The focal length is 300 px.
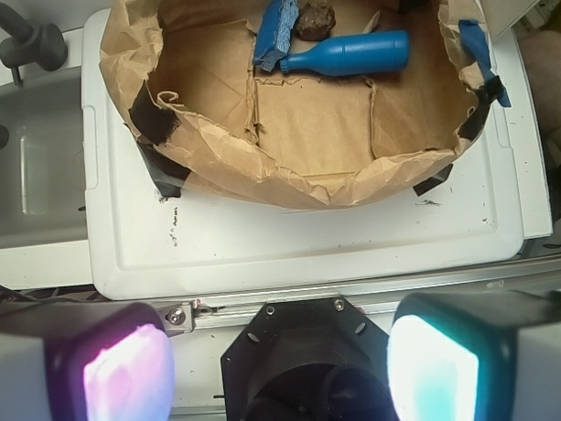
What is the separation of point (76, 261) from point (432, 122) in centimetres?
37.6

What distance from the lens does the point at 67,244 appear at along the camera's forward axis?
0.972 feet

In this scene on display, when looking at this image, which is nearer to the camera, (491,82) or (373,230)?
(491,82)

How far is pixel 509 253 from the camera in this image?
0.276 metres

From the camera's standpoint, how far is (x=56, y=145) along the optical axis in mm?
353

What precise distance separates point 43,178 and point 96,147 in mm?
138

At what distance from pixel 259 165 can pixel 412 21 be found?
0.247 metres

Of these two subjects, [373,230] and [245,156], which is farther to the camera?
[373,230]

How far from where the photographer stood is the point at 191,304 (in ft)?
0.888

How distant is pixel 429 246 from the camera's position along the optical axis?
0.910 ft

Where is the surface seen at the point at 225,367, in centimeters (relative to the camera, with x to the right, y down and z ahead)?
(-4.9, 14.0, 26.1)

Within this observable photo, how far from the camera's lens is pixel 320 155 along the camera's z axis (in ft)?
0.917

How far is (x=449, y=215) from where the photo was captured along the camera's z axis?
280 millimetres

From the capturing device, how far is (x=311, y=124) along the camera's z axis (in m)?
0.282

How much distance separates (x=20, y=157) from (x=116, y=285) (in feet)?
0.785

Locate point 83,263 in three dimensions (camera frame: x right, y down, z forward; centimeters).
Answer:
(-20.1, 5.4, 29.3)

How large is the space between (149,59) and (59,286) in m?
0.255

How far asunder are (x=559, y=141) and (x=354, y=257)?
45.5 centimetres

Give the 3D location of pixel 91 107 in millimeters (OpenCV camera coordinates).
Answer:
(-188, -103, 287)

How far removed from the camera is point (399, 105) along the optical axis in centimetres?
28.5
